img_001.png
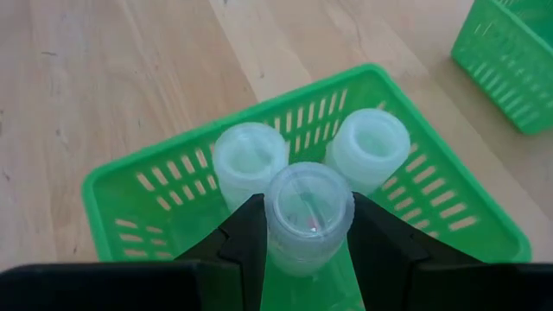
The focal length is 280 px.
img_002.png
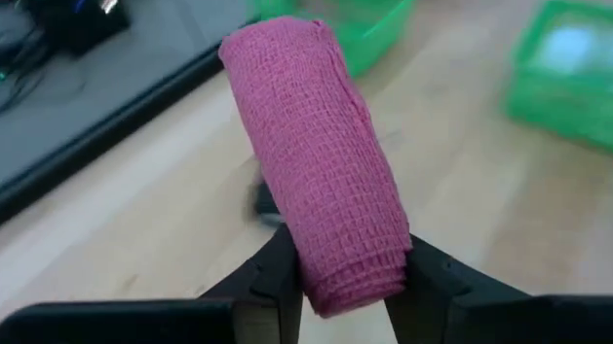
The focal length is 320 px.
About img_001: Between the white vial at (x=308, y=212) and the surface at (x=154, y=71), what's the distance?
175 millimetres
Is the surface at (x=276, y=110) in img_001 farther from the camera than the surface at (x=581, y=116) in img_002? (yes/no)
No
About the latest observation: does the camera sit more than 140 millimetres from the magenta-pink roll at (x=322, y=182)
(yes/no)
No
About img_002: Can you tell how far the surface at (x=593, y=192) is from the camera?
228 millimetres
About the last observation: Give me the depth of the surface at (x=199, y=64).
329 millimetres
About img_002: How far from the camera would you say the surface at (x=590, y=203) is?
224 millimetres
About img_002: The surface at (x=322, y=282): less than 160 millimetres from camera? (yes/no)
Yes
